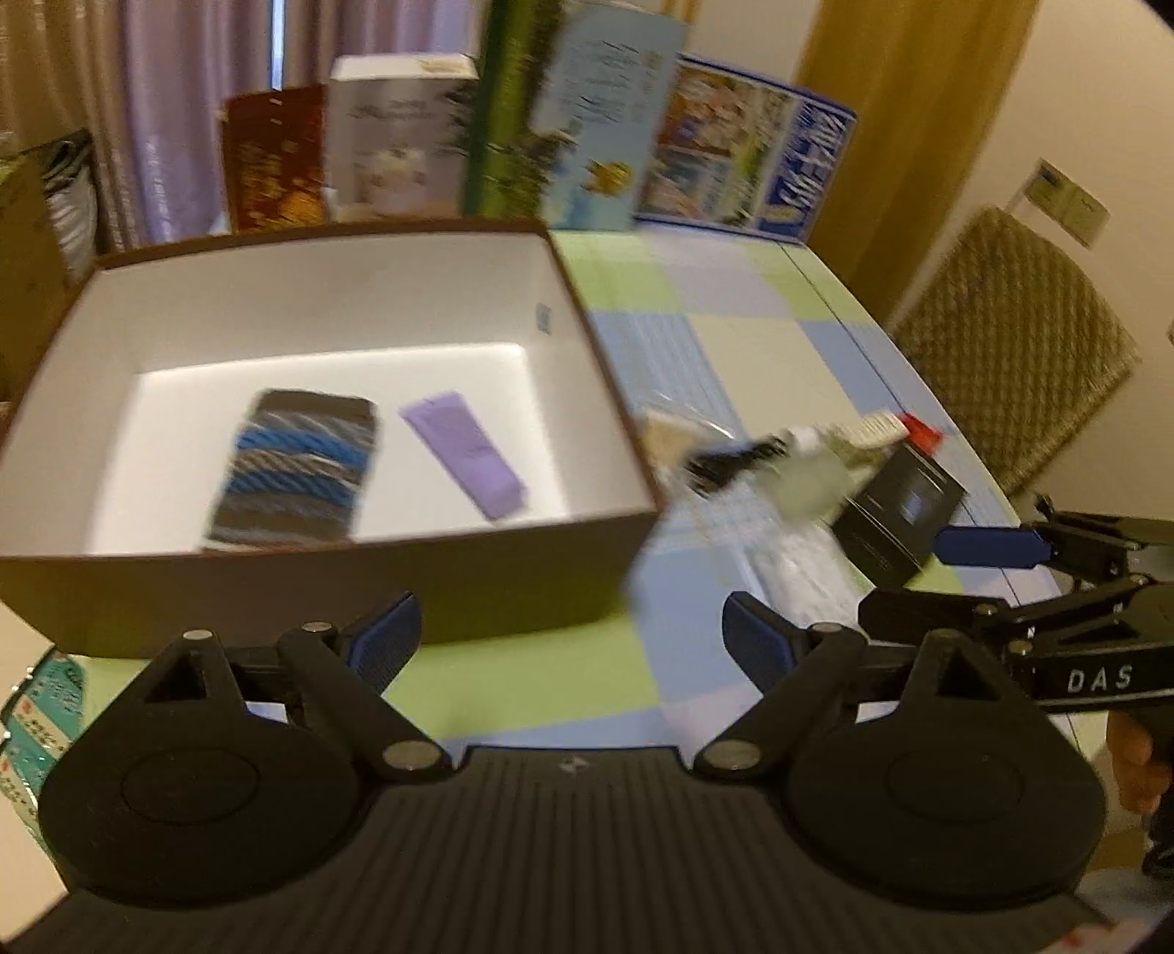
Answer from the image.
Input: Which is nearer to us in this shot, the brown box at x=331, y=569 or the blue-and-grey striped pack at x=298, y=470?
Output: The brown box.
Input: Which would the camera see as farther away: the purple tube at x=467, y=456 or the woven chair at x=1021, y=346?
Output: The woven chair.
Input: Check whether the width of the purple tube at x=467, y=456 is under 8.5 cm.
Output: Yes.
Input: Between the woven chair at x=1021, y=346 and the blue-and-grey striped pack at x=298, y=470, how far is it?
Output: Approximately 1076 mm.
